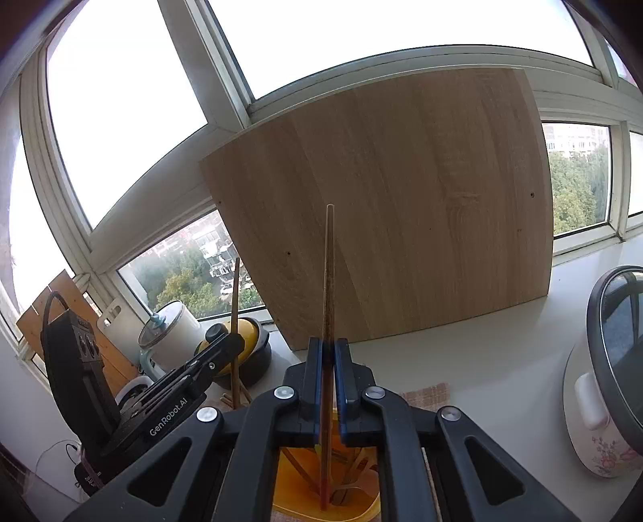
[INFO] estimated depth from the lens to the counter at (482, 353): 32.9 cm
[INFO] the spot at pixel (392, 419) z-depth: 6.5 cm
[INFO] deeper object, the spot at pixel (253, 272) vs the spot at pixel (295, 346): the spot at pixel (295, 346)
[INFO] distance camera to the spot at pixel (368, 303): 41.3 cm
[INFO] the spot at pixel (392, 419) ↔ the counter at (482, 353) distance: 36.4 cm
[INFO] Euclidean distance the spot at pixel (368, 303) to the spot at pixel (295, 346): 18.5 cm
